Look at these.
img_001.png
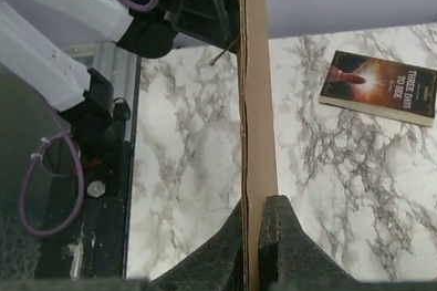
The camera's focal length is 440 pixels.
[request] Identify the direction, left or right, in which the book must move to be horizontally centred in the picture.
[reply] Left
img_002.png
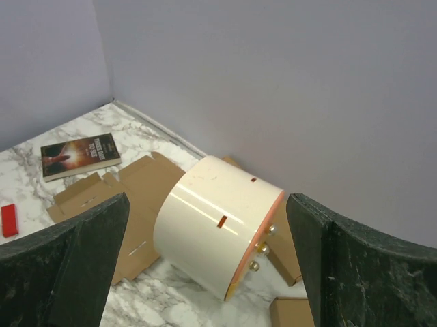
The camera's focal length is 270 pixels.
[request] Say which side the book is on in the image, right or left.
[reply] Left
